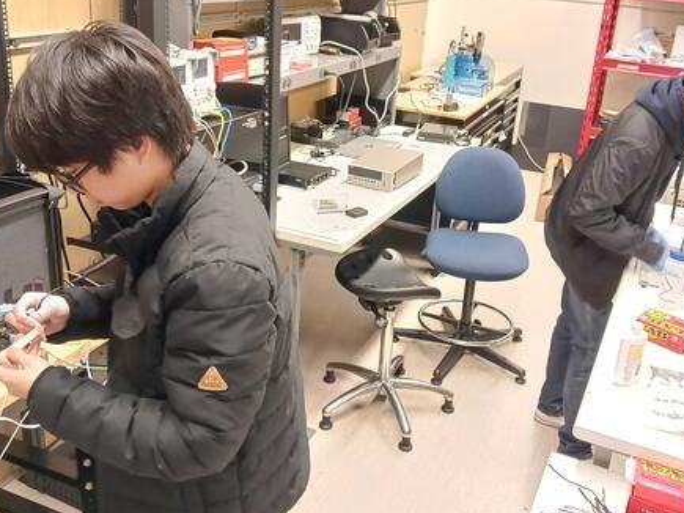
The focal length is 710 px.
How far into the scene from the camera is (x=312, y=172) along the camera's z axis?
298 cm

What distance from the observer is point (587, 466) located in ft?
5.05

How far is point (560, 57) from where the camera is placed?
5.63 metres

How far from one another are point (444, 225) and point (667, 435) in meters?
2.53

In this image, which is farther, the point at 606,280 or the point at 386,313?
the point at 386,313

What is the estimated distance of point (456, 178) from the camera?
300 centimetres

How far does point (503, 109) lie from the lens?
518 cm

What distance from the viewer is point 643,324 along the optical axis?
1.83 metres

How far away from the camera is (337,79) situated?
12.9 ft

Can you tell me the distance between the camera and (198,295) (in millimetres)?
864

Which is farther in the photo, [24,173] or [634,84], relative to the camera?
[634,84]

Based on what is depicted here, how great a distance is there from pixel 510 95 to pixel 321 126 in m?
2.41

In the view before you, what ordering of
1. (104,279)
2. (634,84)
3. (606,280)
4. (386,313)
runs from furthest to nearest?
(634,84) → (386,313) → (606,280) → (104,279)

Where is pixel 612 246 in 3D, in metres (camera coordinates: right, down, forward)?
(0.80, -0.03, 2.07)

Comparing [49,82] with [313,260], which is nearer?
[49,82]

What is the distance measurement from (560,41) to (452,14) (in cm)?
91

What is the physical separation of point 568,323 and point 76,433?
182cm

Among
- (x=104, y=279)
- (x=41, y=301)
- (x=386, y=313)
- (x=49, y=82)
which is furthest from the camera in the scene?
(x=386, y=313)

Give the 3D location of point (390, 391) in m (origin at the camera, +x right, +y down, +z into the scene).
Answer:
(0.18, 0.50, 2.68)

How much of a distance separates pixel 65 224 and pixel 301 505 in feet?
3.77

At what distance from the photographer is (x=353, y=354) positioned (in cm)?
308

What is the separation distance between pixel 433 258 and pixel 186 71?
126cm

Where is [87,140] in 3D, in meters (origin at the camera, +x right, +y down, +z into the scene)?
(-0.30, -0.14, 0.84)
